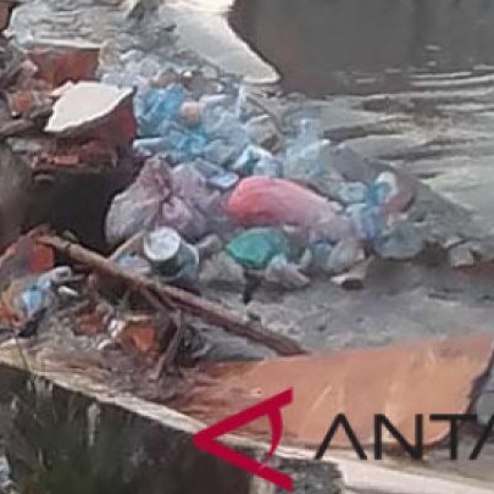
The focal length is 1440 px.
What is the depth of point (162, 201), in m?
4.094
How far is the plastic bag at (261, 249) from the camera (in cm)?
400.0
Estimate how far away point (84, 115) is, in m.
4.391
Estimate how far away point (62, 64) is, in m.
5.180
